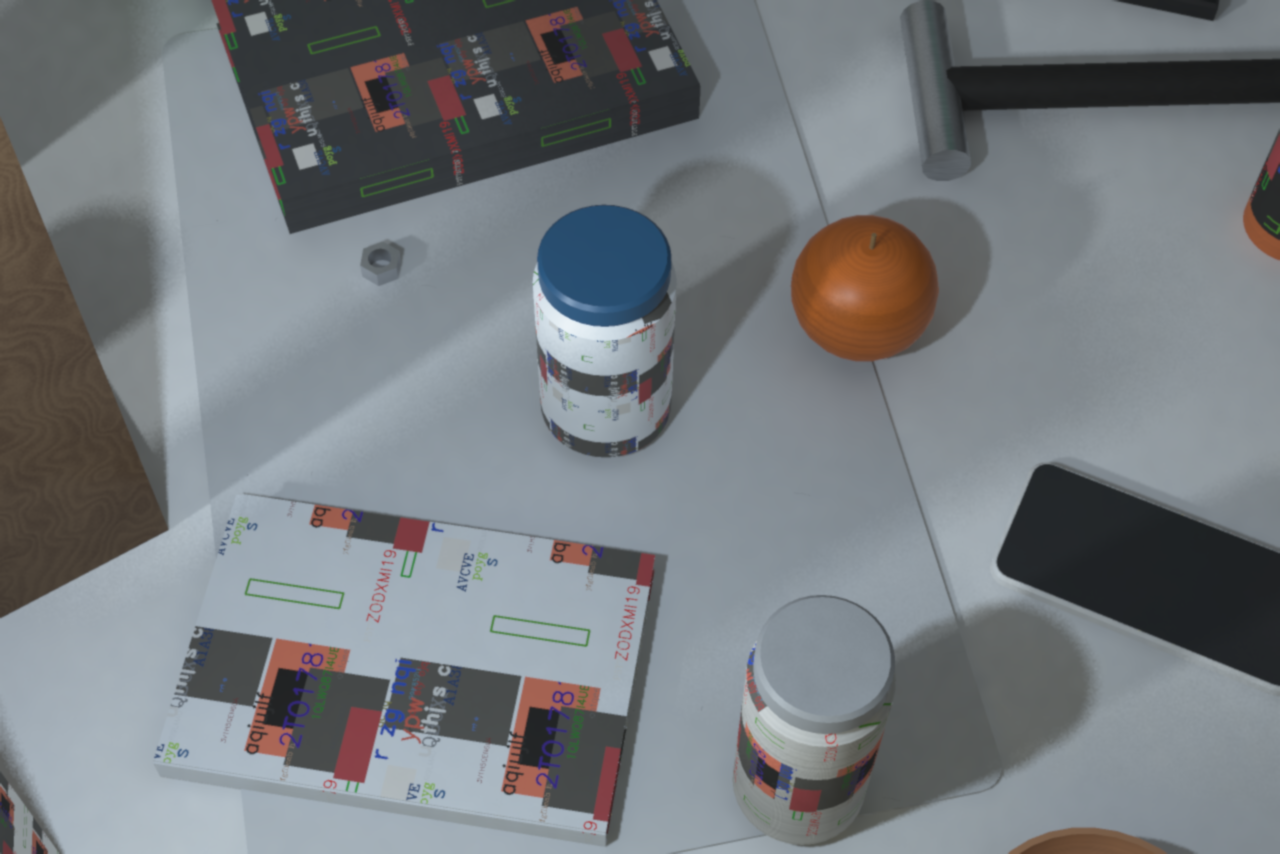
1. Say the depth of the book at (412, 669).
[A] 0.467 meters
[B] 0.897 meters
B
2. Along the viewing direction, how far away is point (325, 159)?
[A] 3.810 meters
[B] 1.991 meters
[C] 1.040 meters
[D] 0.544 meters
C
3. At what distance from the camera does the nut at (378, 255) appear?
[A] 0.478 meters
[B] 1.036 meters
[C] 2.247 meters
B
4. The jar at (812, 718) and the hammer at (1050, 87): which of them is farther from the lens?
[A] the hammer
[B] the jar
A
5. When you look at this picture and think about how far things are from the camera, which would you say is nearer, point (255, 641) or point (1184, 155)?
[A] point (1184, 155)
[B] point (255, 641)
B
